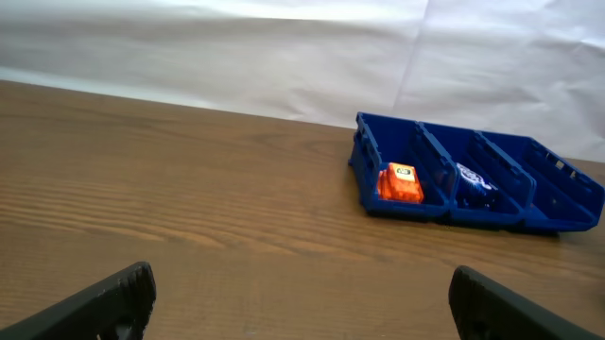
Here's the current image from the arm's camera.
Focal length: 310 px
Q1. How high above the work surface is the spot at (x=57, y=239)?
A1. 0.0 cm

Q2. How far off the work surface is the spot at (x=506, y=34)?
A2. 21.8 cm

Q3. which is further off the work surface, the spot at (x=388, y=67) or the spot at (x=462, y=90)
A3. the spot at (x=388, y=67)

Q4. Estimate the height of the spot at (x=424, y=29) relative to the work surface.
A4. 20.3 cm

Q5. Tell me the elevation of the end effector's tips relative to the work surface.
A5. 16.4 cm

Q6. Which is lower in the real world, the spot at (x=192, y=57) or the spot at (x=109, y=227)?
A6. the spot at (x=109, y=227)

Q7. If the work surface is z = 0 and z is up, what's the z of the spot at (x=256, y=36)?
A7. 14.7 cm

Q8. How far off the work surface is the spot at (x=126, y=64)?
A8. 6.2 cm

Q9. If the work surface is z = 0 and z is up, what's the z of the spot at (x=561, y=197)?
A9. 4.5 cm

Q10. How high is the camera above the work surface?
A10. 24.5 cm

